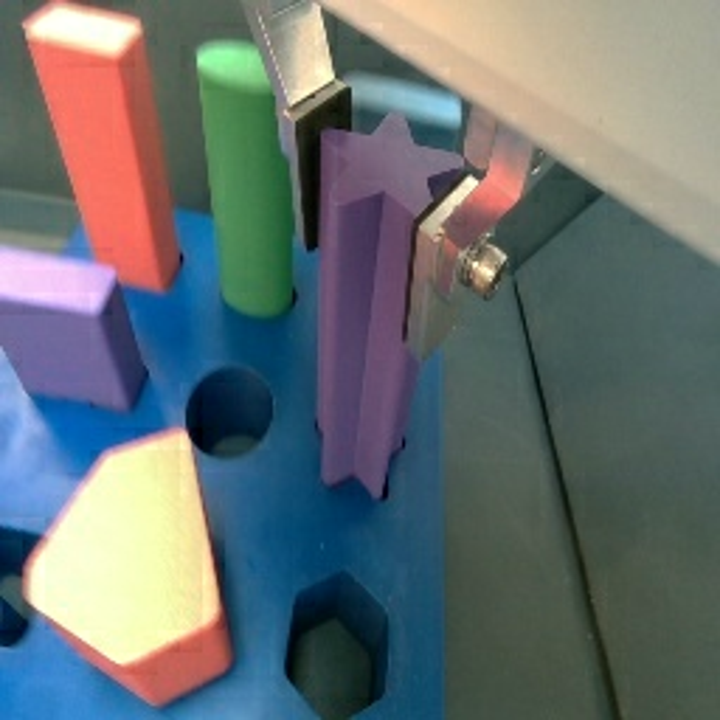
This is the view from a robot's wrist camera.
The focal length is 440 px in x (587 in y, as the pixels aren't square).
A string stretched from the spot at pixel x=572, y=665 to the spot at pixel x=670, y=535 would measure 7.2 cm.
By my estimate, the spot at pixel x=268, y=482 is 20.3 cm from the camera.
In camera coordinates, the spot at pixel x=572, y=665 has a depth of 22.7 cm.
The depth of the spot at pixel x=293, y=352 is 24.4 cm.
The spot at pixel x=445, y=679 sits 21.6 cm from the camera.
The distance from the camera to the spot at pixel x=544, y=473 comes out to 28.4 cm.
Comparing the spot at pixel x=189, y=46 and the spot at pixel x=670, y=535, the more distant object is the spot at pixel x=189, y=46.
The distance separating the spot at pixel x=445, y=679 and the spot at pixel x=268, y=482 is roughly 11.5 cm.
